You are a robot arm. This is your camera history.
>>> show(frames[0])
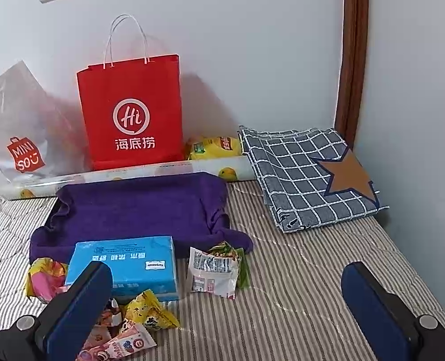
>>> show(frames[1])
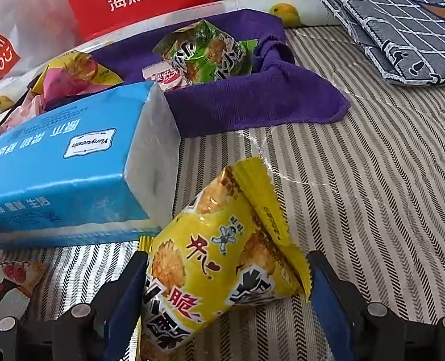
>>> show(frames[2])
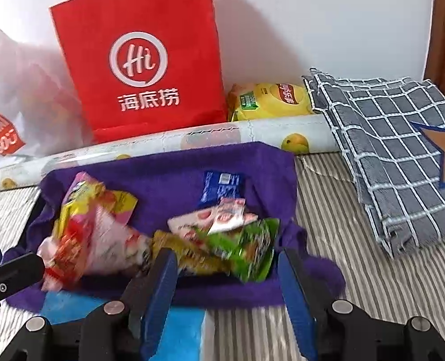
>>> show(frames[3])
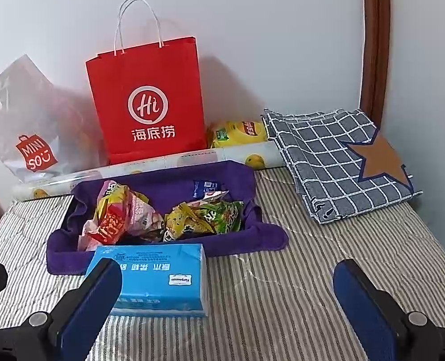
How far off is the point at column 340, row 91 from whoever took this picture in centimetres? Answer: 69.4 cm
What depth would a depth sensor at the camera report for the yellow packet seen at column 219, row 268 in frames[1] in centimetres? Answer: 8.1 cm
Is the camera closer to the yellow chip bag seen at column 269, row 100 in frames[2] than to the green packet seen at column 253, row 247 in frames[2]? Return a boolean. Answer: false
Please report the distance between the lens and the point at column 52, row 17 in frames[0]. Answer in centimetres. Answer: 52.0 cm
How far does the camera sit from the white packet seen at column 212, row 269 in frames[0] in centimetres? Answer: 36.8 cm
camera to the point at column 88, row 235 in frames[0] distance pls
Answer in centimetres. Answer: 46.8 cm
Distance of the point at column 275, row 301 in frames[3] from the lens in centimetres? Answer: 33.2 cm
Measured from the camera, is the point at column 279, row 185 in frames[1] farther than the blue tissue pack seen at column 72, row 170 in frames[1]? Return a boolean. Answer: true
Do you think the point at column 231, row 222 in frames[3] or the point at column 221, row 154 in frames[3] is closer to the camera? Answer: the point at column 231, row 222 in frames[3]
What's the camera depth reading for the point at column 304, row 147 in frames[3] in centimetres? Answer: 55.4 cm
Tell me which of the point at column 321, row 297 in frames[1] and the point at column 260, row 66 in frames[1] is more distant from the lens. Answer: the point at column 260, row 66 in frames[1]
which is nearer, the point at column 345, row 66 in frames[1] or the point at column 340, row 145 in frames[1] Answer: the point at column 340, row 145 in frames[1]
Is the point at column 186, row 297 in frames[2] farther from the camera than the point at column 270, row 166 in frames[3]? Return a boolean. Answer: false
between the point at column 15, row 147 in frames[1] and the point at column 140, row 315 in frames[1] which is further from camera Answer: the point at column 15, row 147 in frames[1]
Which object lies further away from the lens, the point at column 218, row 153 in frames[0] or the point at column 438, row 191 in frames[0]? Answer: the point at column 218, row 153 in frames[0]
